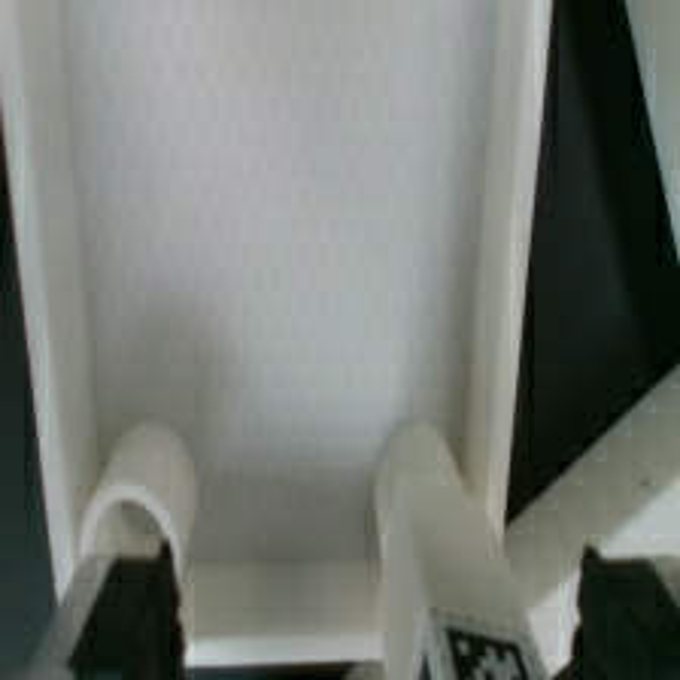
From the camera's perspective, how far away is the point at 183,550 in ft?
0.54

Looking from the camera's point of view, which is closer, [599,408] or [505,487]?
[505,487]

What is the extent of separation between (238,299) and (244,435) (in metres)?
0.03

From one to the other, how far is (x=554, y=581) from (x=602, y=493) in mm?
28

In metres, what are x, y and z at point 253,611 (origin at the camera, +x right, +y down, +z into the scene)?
(-0.034, 0.059, 0.181)

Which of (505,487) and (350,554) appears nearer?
(505,487)

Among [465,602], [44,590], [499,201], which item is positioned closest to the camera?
[465,602]

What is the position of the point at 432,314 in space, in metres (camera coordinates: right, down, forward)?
(0.033, -0.004, 0.179)

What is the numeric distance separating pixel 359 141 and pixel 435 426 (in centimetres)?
6.9

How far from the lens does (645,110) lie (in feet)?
0.56

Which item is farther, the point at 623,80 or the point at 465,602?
the point at 623,80

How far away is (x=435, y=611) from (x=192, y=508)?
0.318 ft

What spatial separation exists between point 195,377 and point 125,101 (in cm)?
5.8

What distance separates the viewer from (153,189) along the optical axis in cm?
16.3

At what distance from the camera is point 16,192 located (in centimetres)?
13.7

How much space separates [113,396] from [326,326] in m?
0.08

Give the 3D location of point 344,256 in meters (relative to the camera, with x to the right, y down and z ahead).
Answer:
(0.000, -0.016, 0.172)

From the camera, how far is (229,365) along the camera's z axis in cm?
17.7

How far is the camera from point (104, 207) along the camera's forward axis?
163mm

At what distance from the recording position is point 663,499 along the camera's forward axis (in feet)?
0.56

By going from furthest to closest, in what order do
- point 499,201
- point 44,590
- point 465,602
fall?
point 44,590, point 499,201, point 465,602

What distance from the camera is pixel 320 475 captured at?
18.8 centimetres

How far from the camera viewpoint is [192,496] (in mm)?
180
